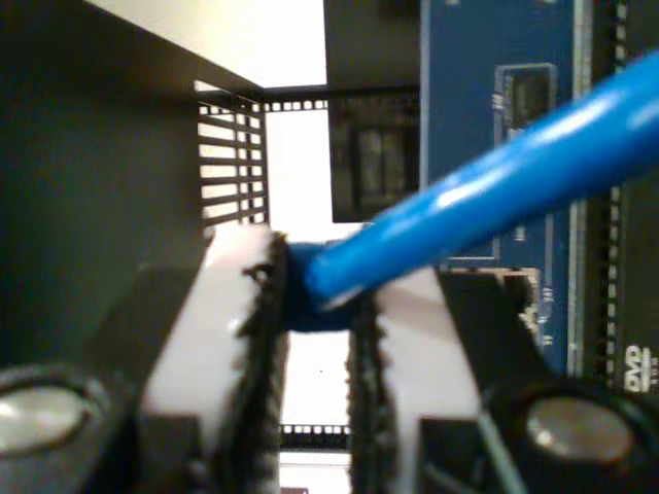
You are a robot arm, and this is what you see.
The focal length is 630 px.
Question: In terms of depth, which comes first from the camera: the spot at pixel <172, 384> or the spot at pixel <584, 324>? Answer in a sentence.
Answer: That would be the spot at pixel <172, 384>.

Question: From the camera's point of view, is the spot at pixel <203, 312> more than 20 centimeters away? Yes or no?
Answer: no

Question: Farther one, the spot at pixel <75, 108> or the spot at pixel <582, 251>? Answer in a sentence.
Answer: The spot at pixel <75, 108> is further.

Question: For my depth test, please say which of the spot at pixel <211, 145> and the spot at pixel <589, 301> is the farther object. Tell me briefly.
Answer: The spot at pixel <211, 145>.

